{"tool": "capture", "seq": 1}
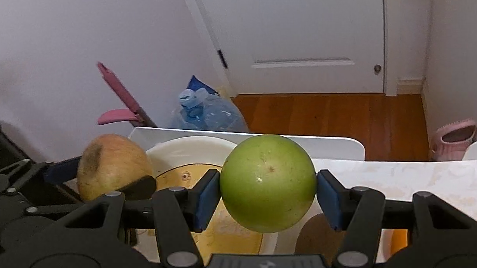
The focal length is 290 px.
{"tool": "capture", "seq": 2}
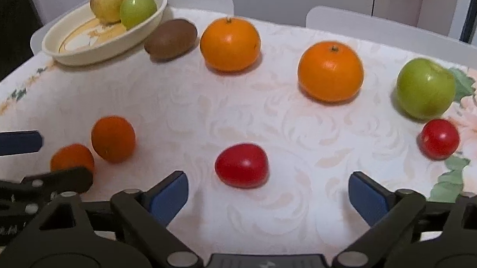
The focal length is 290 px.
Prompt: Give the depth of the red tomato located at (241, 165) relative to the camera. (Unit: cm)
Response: 18.4 cm

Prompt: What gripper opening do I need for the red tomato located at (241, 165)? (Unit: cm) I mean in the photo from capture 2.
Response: 3.7 cm

